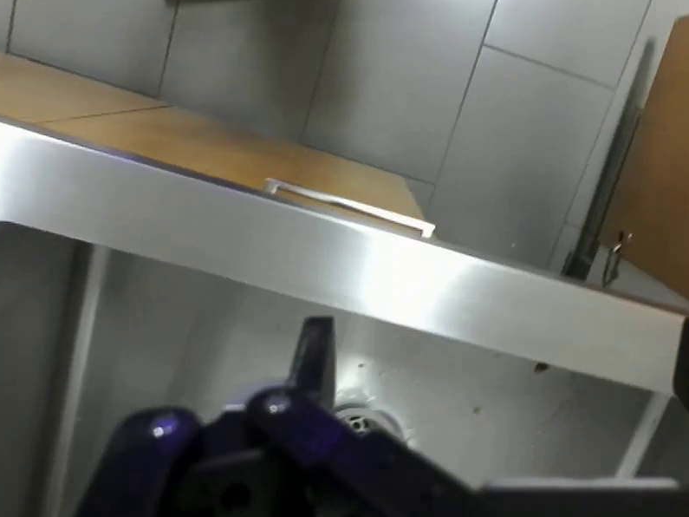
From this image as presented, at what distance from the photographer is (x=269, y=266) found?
545 mm

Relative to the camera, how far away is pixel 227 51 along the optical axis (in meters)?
1.344

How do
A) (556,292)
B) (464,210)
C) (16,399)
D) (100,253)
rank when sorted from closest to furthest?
1. (556,292)
2. (16,399)
3. (100,253)
4. (464,210)

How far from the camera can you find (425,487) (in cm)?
8.6

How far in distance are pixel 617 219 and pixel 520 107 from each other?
1.053 ft

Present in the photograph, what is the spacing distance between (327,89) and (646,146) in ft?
2.204

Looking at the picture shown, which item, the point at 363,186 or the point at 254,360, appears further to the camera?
the point at 363,186

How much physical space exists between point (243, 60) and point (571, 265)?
860 mm

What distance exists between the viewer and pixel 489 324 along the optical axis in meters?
0.560

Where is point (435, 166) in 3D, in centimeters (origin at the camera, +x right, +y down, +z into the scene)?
(20.4, -20.5, 140.8)

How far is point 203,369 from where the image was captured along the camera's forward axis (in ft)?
2.792

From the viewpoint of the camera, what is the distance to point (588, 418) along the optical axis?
0.801m

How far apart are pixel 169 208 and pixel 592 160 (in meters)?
1.146

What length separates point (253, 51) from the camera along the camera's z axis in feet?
4.412

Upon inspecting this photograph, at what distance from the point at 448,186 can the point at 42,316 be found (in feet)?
3.034

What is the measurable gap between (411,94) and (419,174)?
0.174 meters

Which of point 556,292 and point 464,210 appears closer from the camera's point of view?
point 556,292

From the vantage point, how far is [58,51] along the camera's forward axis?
134.4 cm

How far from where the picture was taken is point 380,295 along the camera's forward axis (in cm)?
55.3

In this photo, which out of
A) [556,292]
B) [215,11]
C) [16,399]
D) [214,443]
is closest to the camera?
[214,443]

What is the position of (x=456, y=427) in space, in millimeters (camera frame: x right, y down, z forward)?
(144, 217, 808)

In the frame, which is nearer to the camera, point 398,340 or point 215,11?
point 398,340

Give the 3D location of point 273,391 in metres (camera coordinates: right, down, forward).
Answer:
(-0.013, 0.025, 0.118)
